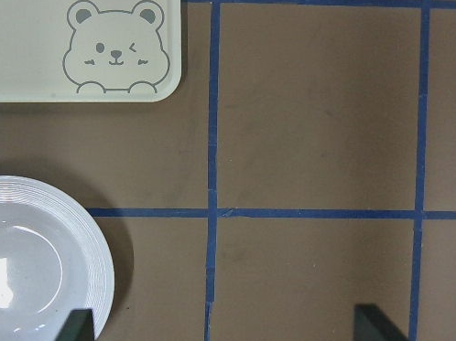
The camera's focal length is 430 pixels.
how much further does the gripper need to advance to be level with the empty white round plate at (4,278)
Measure in inches. A rough figure will do. Leave out the unit.
12

What vertical correction in the tool frame aligns the tool tip with the cream tray at (4,15), in inches? A rough figure will do. Leave out the unit. Positive means down.
-7

If the end effector travels 8.7 inches straight along where it's pointed, does it stop short of the cream tray at (4,15)? (Y/N)
Y.

